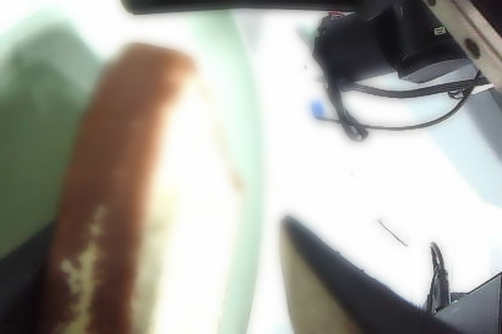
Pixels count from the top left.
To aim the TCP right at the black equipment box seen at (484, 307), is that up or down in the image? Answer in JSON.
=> {"estimate": "down"}
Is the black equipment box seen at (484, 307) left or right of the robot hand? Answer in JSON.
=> {"estimate": "right"}
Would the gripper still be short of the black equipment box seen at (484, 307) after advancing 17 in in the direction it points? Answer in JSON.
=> {"estimate": false}
